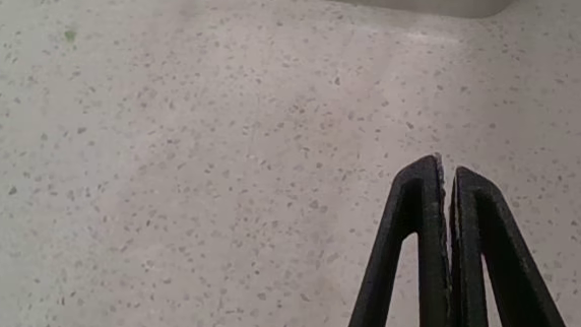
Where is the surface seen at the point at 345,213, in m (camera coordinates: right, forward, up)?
(0.025, 0.292, -0.022)

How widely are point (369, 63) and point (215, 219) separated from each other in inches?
4.21

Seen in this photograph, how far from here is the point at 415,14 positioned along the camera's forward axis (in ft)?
1.10

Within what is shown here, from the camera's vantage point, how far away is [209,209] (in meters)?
0.30

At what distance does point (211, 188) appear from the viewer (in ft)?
1.01

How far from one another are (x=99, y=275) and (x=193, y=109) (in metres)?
0.09

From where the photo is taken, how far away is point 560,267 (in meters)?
0.27

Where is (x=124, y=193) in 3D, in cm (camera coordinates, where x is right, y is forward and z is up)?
(-7.4, 31.3, -1.4)

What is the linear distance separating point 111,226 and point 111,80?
0.259 feet

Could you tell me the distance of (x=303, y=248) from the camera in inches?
11.30

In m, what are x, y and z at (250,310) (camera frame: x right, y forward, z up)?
(-0.016, 0.278, -0.062)

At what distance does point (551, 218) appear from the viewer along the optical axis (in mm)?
277

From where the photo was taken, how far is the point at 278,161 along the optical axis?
30.9 centimetres

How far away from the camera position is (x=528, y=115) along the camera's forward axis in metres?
0.30

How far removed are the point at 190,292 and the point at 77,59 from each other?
0.463 feet

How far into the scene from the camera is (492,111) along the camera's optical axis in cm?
30.6

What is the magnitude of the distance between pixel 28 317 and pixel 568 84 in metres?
0.27

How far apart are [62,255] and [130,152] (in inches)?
2.19
